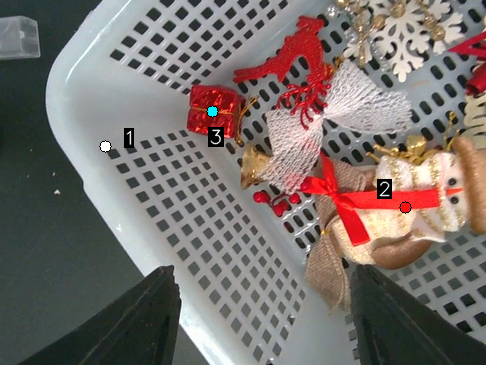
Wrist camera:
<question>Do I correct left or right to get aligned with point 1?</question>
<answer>left</answer>
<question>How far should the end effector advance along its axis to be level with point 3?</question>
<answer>14.4 cm</answer>
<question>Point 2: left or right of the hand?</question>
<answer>right</answer>
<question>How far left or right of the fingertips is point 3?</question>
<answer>3.5 cm left</answer>
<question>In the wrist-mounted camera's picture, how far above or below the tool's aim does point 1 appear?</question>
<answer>0.5 cm up</answer>
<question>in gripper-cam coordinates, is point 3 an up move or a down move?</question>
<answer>up</answer>
